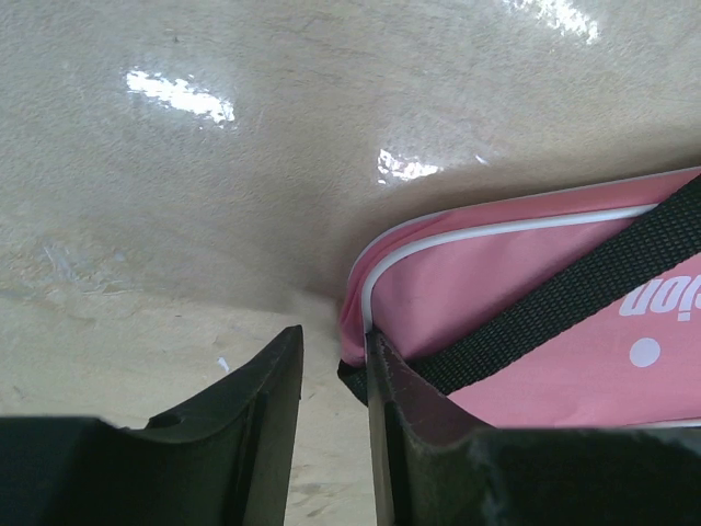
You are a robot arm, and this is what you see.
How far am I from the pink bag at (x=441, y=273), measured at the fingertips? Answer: around 4.4 cm
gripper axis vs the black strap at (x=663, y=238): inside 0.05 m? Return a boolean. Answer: false
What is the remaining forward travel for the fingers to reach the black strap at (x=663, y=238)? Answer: around 0.6 cm
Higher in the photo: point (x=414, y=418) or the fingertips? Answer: the fingertips
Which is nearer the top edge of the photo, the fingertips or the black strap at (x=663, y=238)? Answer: the black strap at (x=663, y=238)
